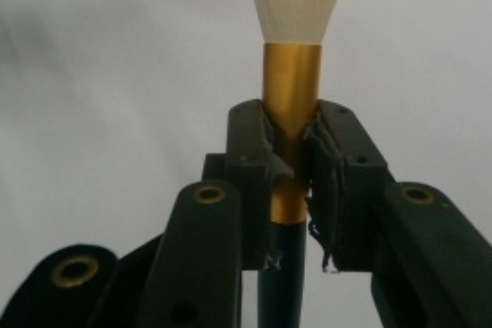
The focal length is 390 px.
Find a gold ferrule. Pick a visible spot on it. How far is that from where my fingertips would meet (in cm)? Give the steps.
Where the fingertips would meet: at (282, 139), depth ~ 11.2 cm
Gold ferrule: at (291, 58), depth ~ 8.5 cm
Forward = object depth - fingertip depth = 8.5 - 11.2 = -2.7 cm
Right of the fingertips ~ 0.0 cm
Down from the fingertips ~ -1.9 cm
Distance = sqrt(forward**2 + right**2 + down**2) = sqrt((-2.7)**2 + 0.0**2 + (-1.9)**2) = 3.3 cm
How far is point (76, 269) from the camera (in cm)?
5.8
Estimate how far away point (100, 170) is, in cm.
23.8
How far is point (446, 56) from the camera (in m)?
0.261
